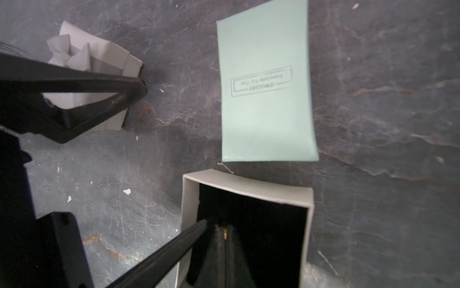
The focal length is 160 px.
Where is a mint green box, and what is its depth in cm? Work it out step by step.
Location: (262, 39)
Opposite edges: (221, 83), (309, 79)
Span in pixels = sqrt((309 - 221)^2 + (83 - 79)^2) = 88 px
Real span: about 4.6 cm
Depth = focal length * real span / span in pixels = 160 * 4.6 / 88 = 8.4 cm
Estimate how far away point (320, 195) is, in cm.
10.0
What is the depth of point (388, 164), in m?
0.09
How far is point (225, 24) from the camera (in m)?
0.10
